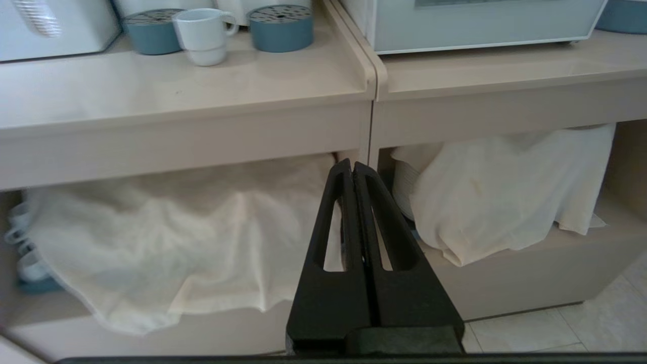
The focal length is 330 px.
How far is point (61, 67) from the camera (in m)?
0.573
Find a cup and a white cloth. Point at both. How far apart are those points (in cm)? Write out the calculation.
Cup: at (200, 26), depth ≈ 51.1 cm
White cloth: at (502, 185), depth ≈ 78.7 cm
Gap in the image plane ≈ 66.5 cm
Depth gap = 78.7 − 51.1 = 27.6 cm
Total distance = √(gap in the image plane² + depth gap²) = √(66.5² + 27.6²) = 72.0 cm
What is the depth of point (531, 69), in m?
0.523
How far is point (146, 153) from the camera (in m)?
0.489
